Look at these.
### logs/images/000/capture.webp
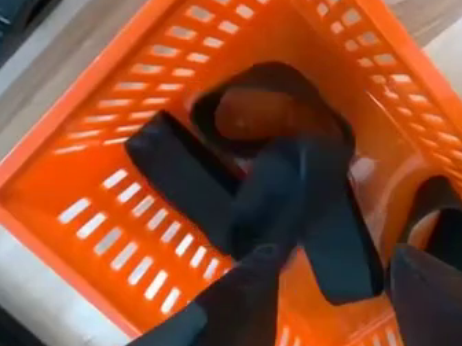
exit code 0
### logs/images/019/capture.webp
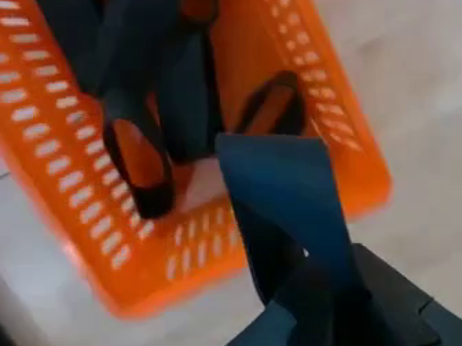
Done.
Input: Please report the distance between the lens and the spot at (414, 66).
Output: 190 mm.
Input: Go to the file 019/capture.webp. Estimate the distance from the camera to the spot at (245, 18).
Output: It's roughly 191 mm from the lens.
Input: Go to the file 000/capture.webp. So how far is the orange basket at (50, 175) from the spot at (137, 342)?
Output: Just about 90 mm.
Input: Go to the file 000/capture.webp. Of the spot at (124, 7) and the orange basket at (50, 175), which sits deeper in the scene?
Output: That would be the spot at (124, 7).
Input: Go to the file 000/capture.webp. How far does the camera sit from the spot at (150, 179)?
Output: Looks like 164 mm.
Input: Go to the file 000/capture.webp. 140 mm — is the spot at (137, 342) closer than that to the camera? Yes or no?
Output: Yes
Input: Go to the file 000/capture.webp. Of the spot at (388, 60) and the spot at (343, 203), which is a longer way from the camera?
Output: The spot at (343, 203) is the more distant one.
